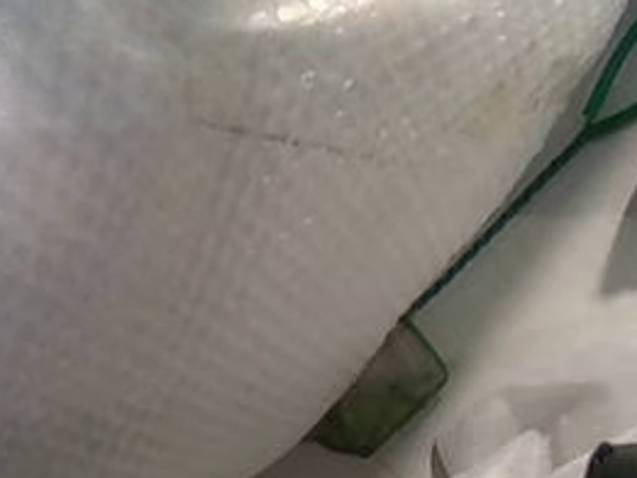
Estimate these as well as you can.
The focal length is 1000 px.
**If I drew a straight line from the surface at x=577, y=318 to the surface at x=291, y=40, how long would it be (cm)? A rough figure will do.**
about 29 centimetres

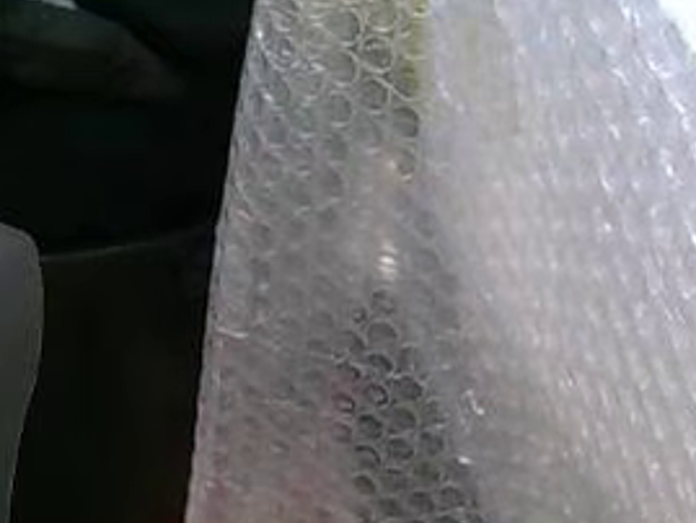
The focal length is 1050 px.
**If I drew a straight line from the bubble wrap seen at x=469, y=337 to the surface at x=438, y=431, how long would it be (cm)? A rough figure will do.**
about 4 centimetres

